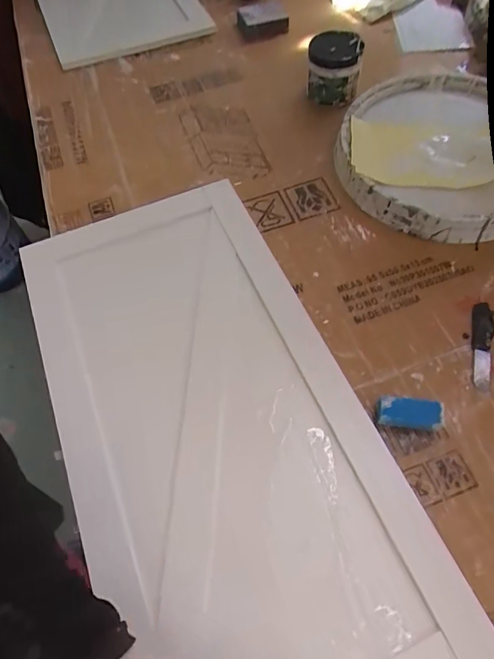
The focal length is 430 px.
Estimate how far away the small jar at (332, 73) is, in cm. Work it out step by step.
Opposite edges: (335, 30), (335, 106)
True size: about 11.6 cm
Size in the image = 106 - 30 = 76 px
Depth = focal length * true size / size in the image = 430 * 11.6 / 76 = 65.6 cm
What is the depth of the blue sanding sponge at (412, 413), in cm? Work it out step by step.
Opposite edges: (374, 409), (443, 417)
True size: about 7.1 cm
Size in the image = sqrt((443 - 374)^2 + (417 - 409)^2) = 69 px
Depth = focal length * true size / size in the image = 430 * 7.1 / 69 = 44.2 cm
